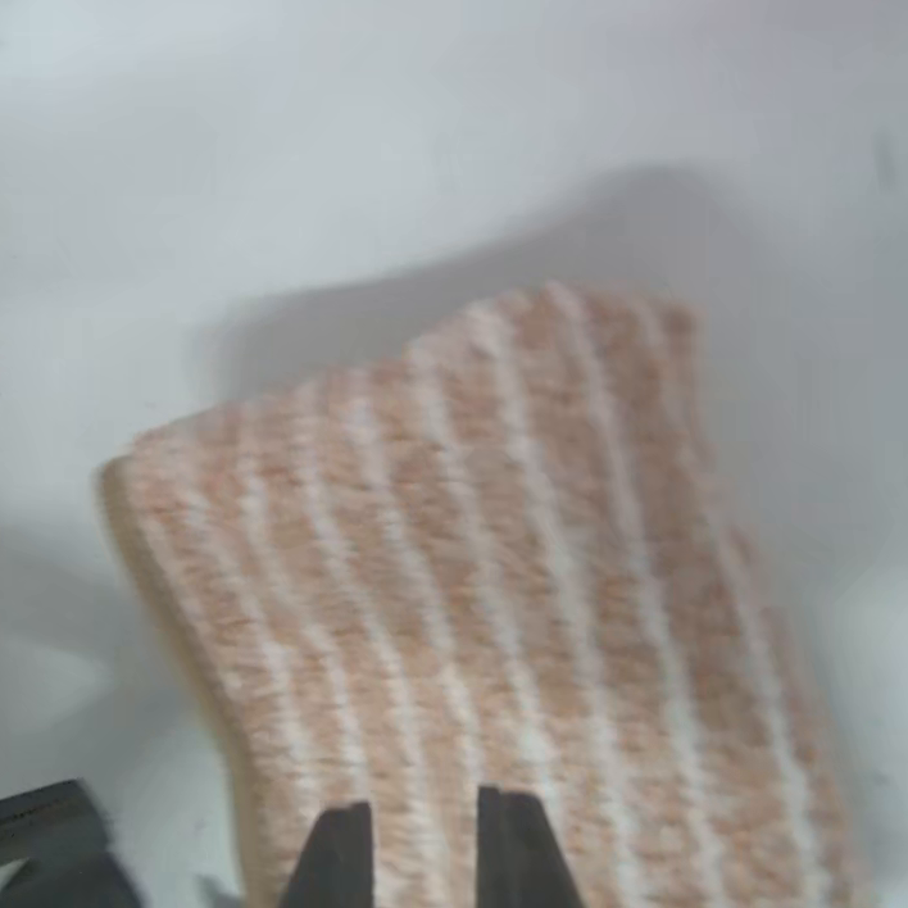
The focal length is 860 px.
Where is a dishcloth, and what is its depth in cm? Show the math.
Pixel: (508, 605)
Opposite edges: (227, 767), (807, 659)
Size in the image = sqrt((807 - 227)**2 + (767 - 659)**2) = 590 px
Actual size ~ 11.2 cm
Distance = focal length * actual size / size in the image = 860 * 11.2 / 590 = 16.3 cm
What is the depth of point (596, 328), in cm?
14.8
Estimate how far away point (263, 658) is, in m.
0.175
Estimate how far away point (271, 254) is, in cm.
20.5
